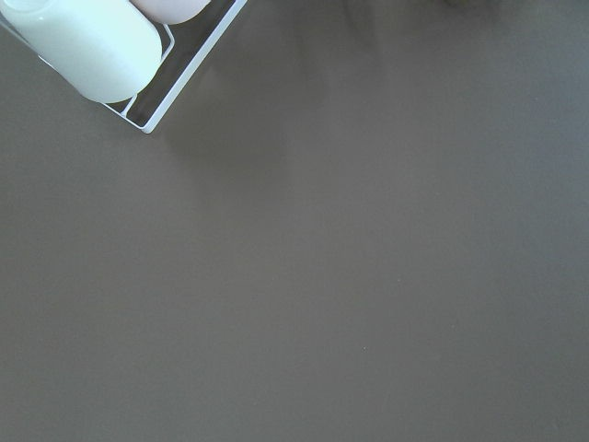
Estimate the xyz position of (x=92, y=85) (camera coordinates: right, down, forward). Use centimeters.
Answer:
(-14.0, -9.6, 29.6)

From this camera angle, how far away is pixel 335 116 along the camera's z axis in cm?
38.9

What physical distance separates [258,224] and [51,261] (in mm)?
193

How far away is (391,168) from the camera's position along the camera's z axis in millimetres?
380

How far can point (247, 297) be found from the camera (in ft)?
1.234

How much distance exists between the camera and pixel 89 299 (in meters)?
0.385

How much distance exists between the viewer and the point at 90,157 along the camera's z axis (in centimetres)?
40.0

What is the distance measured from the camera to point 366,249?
0.374 metres

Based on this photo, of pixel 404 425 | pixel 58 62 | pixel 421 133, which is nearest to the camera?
pixel 58 62

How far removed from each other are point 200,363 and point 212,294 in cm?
6.0

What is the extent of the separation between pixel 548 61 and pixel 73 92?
17.34 inches

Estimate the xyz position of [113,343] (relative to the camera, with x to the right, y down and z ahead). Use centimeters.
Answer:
(-16.1, 10.7, 37.9)

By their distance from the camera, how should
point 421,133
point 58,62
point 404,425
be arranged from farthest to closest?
point 421,133 → point 404,425 → point 58,62

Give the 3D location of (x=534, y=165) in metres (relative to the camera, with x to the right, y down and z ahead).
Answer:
(0.208, -0.051, 0.372)

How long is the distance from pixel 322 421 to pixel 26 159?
0.361m

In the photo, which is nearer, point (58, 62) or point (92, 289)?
point (58, 62)

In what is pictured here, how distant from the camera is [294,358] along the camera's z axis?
0.368 metres

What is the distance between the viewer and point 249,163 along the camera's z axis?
390 millimetres

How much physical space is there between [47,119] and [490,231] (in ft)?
1.379

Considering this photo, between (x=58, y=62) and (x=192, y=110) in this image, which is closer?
(x=58, y=62)

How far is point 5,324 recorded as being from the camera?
0.387 m

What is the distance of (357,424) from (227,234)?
7.73 inches

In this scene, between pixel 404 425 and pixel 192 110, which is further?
pixel 192 110
